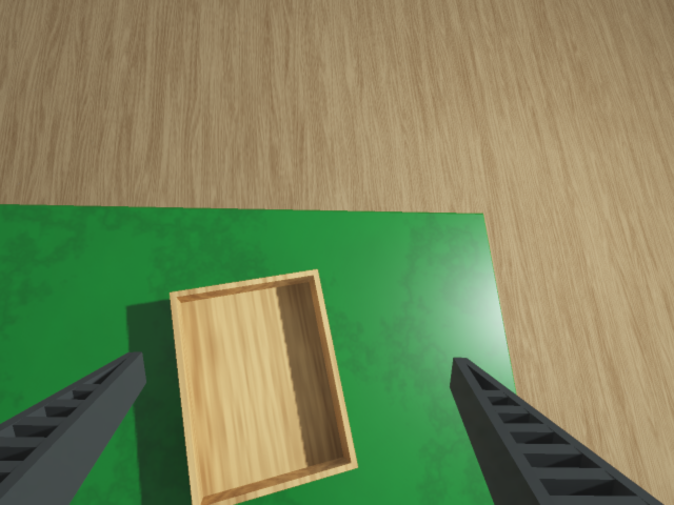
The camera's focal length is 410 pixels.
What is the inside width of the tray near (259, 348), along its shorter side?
8.8 cm
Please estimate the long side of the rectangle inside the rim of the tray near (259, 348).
11.9 cm
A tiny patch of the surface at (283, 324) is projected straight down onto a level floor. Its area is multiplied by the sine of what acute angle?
90 deg
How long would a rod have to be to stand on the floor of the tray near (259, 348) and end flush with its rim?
2.1 cm
